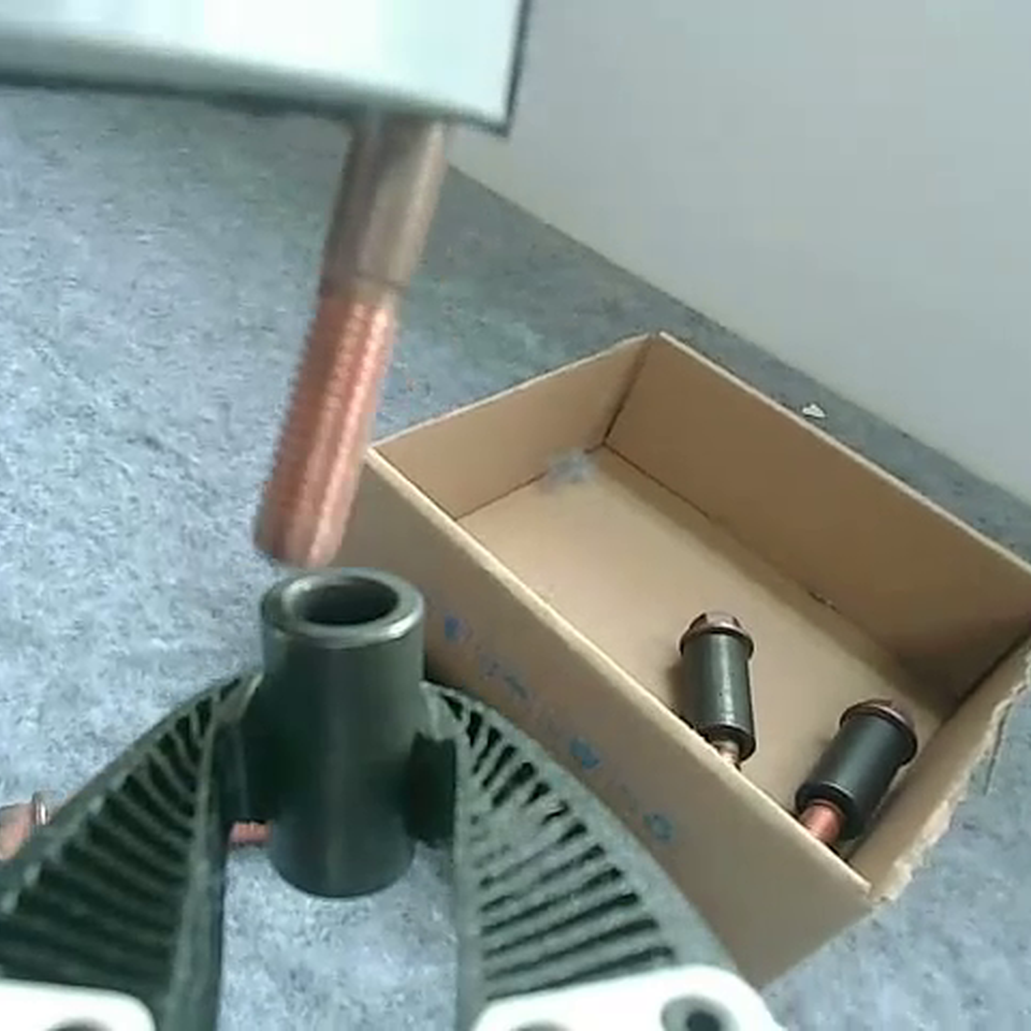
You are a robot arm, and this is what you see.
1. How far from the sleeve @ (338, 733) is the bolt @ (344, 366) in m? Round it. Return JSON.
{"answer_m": 0.04}
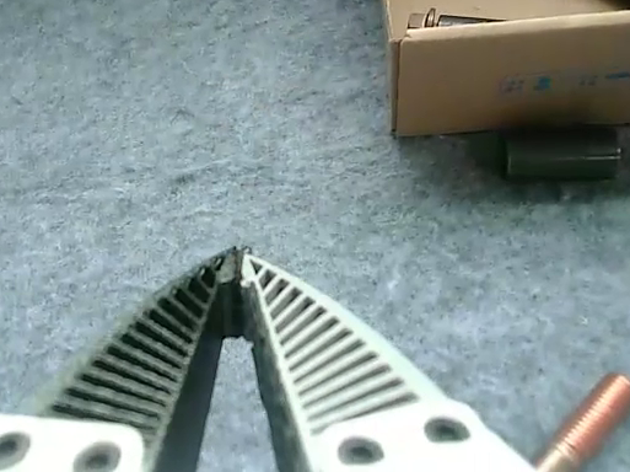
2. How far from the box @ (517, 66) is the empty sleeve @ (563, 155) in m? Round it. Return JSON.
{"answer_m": 0.03}
